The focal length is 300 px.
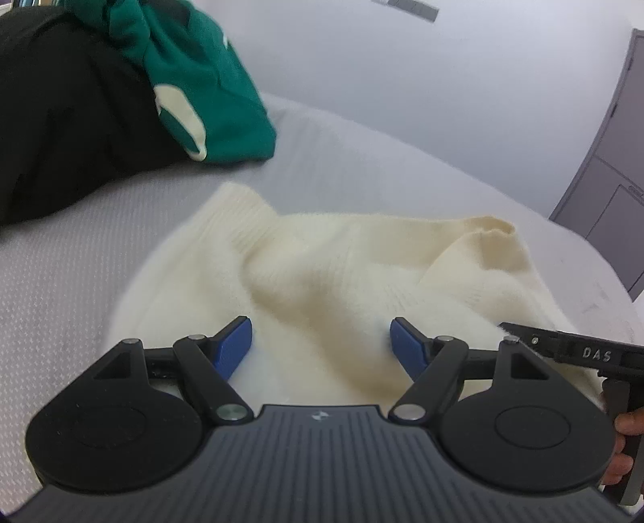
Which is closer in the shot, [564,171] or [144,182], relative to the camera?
[144,182]

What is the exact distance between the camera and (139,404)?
5.6 cm

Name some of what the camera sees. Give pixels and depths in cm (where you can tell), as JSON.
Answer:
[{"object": "cream knit sweater", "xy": [342, 265]}, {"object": "pale grey bed", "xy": [60, 281]}, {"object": "green garment", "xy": [201, 81], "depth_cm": 31.2}, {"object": "grey door", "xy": [616, 161]}]

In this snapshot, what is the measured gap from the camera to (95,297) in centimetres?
17.3

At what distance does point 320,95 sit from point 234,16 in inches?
28.33

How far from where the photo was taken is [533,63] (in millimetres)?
1130

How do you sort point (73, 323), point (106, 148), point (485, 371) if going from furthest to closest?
point (106, 148)
point (73, 323)
point (485, 371)

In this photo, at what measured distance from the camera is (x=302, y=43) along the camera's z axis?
131.5 centimetres

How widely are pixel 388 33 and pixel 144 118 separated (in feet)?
4.931

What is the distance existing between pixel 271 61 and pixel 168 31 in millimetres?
1399

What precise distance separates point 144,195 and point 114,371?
10.46 inches

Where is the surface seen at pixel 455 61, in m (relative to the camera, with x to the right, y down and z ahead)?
(0.708, -1.058, 1.256)

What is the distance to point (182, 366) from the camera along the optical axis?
79mm

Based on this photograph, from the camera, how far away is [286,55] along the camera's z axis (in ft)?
4.466

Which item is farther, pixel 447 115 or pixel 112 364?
pixel 447 115

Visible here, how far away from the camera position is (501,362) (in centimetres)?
7.7

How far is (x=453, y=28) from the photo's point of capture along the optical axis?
1.140 m

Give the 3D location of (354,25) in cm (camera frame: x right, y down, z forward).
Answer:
(15.9, -121.6, 122.8)
